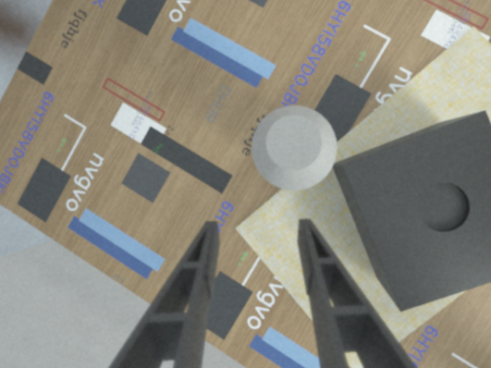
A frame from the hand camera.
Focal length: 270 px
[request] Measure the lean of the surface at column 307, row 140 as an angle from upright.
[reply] Approx. 90 deg
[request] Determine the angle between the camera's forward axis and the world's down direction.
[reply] Approx. 11 deg
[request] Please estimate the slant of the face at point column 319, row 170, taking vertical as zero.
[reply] Approx. 25 deg
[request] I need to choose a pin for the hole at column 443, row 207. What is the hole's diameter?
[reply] Approx. 4.8 cm
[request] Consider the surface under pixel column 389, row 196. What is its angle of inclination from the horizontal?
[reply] Approx. 0 deg
